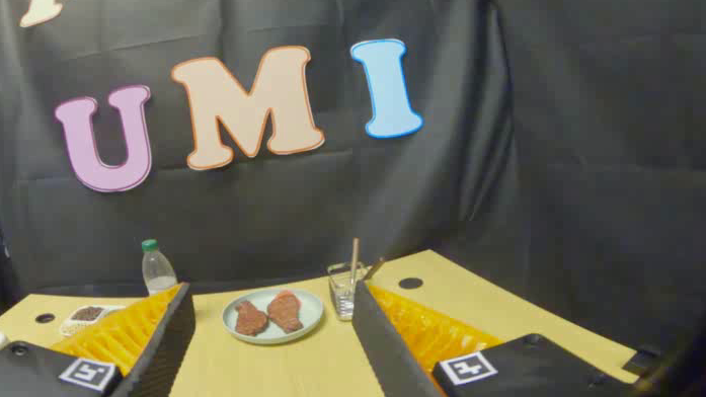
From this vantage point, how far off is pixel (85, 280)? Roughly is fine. Roughly 0.72 metres
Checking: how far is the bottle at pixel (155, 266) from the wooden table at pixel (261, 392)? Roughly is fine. Roughly 0.33 metres
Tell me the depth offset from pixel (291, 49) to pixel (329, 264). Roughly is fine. Roughly 0.19 metres
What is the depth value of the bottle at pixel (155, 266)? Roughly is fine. Roughly 0.54 metres
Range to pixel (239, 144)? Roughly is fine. Roughly 0.77 metres
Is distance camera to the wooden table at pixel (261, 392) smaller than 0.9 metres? Yes
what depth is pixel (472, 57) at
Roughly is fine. Roughly 0.83 metres
